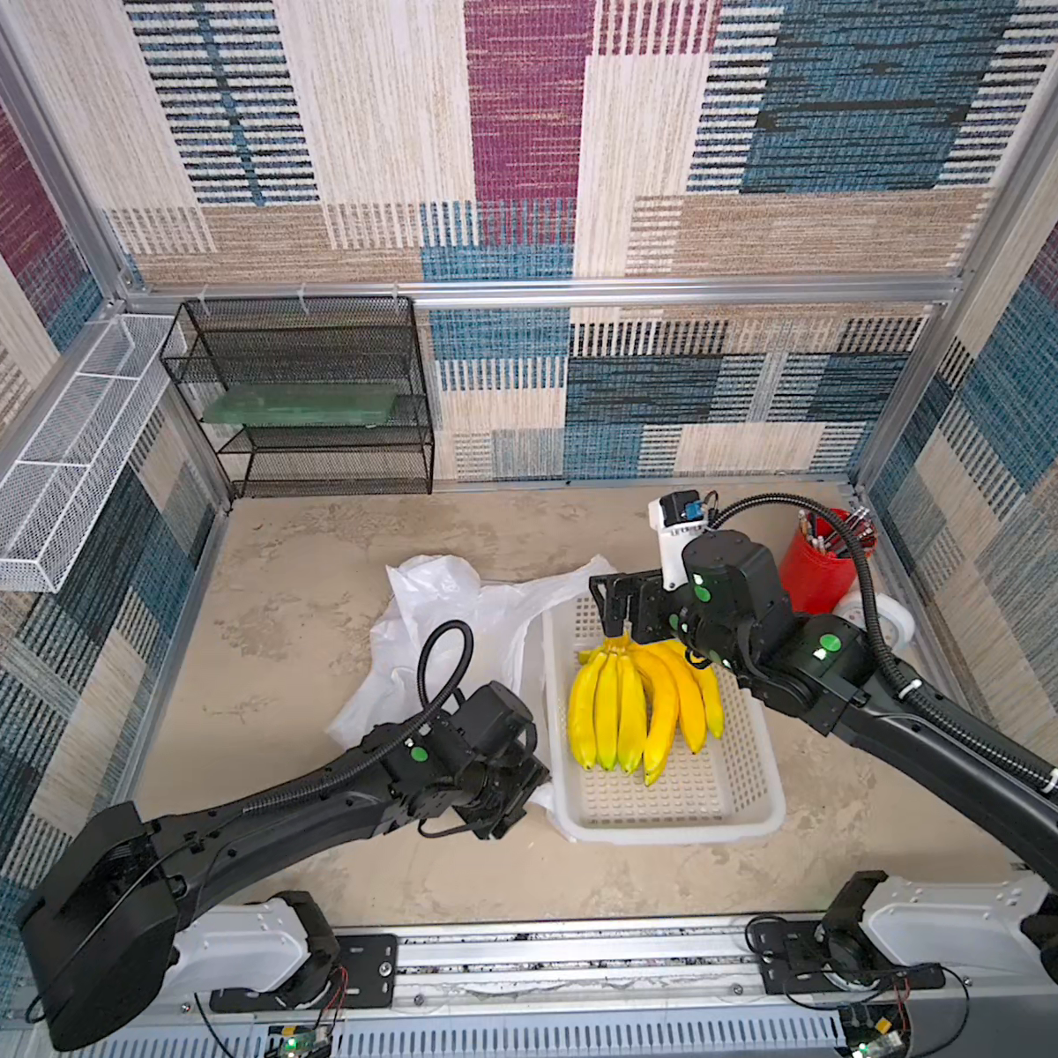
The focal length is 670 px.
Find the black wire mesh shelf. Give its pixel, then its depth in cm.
(297, 406), 95.8 cm
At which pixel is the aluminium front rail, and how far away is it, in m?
(612, 987), 0.738 m
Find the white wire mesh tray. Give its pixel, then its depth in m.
(83, 466), 0.722 m
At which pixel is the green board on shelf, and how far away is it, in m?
(240, 406), 1.009 m
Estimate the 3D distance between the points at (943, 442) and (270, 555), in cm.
110.8
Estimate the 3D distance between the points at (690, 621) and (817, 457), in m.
0.78
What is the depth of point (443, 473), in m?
1.25
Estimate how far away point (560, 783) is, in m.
0.79
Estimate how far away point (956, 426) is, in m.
1.02
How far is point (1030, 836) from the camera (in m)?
0.43
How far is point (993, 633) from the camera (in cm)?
94.7
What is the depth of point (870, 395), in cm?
113.8
